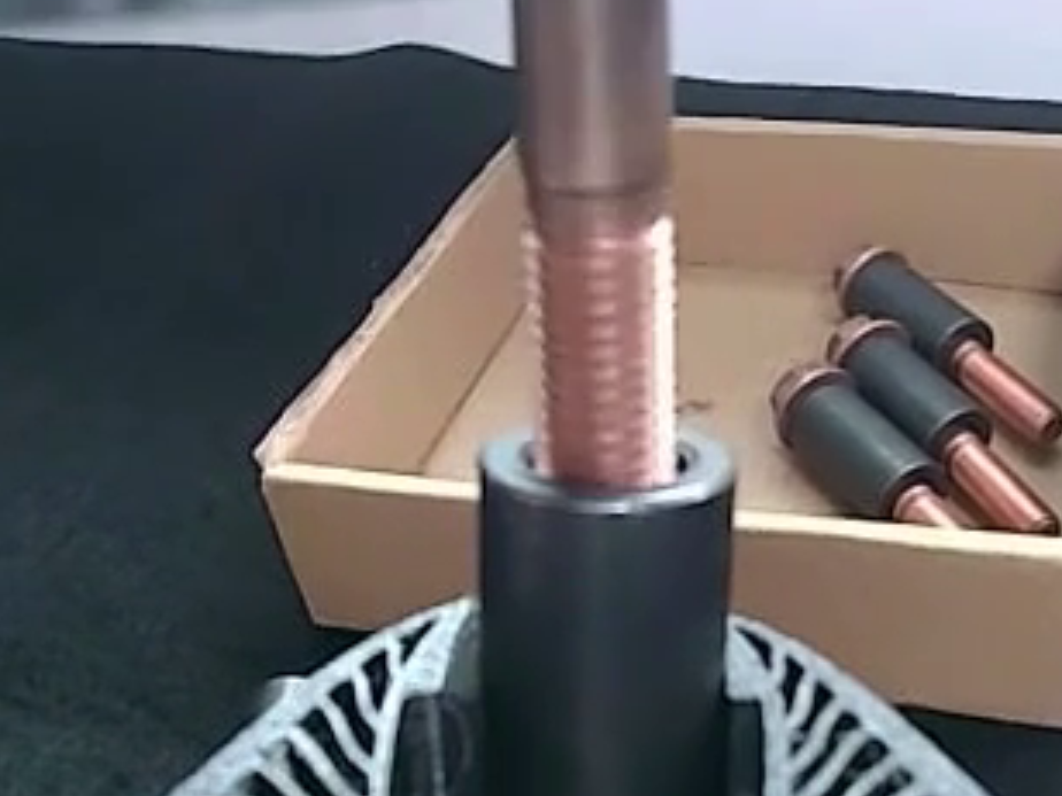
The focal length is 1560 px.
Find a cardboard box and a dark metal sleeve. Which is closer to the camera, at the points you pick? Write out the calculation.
Cardboard box: pixel (963, 621), depth: about 27.7 cm
Dark metal sleeve: pixel (601, 749), depth: about 11.5 cm
Depths: 11.5 < 27.7
Closer: dark metal sleeve
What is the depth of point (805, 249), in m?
0.405
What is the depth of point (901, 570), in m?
0.274
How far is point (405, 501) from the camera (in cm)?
29.3
